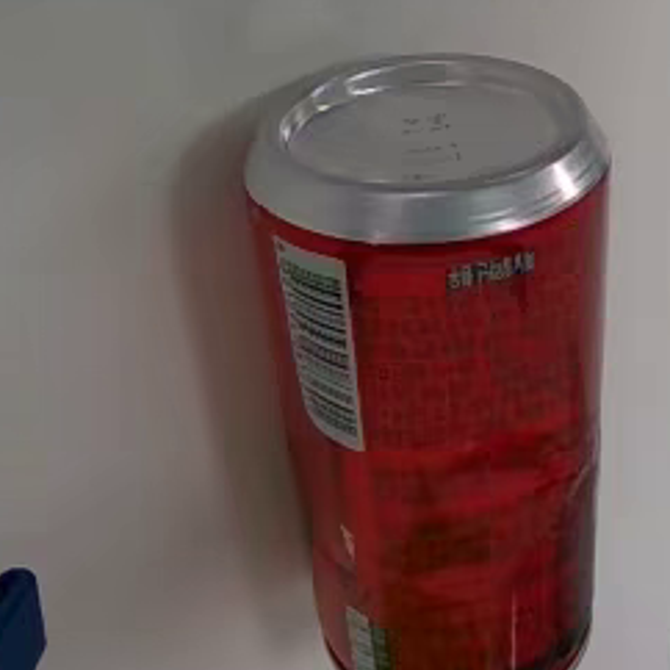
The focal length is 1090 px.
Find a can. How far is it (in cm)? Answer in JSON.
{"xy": [433, 283], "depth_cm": 13.8}
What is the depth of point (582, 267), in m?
0.150
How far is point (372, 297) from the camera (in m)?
0.139
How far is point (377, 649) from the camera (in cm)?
18.0
